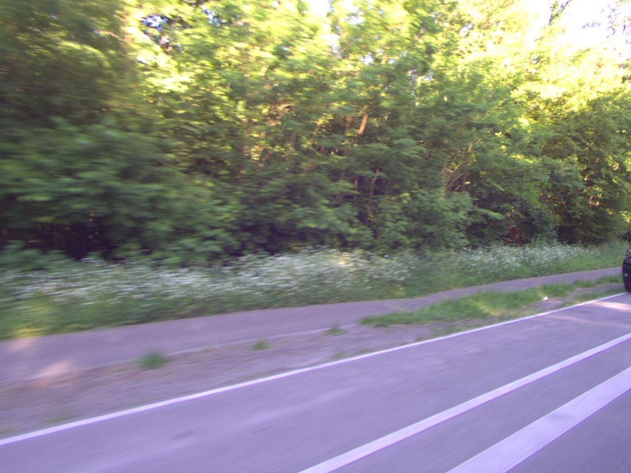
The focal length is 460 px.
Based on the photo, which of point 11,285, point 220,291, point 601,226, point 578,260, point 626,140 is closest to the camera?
point 11,285

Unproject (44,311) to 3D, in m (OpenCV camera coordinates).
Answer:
(-4.54, 1.21, 7.68)

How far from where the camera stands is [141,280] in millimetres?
8878

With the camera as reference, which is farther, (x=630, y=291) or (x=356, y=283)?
(x=630, y=291)

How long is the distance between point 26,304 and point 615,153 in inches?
1062

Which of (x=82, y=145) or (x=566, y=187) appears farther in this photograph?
(x=566, y=187)

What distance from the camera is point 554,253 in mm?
20117

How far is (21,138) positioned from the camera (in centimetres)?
833

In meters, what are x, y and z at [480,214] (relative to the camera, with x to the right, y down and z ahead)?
(7.24, -0.92, 20.15)

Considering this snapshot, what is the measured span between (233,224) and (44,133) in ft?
15.5

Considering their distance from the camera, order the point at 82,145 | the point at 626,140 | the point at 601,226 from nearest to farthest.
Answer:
the point at 82,145, the point at 626,140, the point at 601,226

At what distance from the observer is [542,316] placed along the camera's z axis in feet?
29.2

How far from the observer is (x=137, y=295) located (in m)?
8.49

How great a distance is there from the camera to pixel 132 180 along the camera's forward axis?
9.27m

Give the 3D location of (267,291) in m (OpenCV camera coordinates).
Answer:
(-1.05, 1.16, 10.10)

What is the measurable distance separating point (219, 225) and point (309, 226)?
2.98m

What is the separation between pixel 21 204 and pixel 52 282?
5.84 feet

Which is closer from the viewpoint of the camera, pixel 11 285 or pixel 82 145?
pixel 11 285

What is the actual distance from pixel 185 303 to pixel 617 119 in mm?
26347

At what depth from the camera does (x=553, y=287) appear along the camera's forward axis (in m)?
13.2

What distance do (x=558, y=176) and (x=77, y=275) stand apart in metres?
22.4

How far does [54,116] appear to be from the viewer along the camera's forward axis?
968 centimetres

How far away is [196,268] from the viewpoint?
10904mm
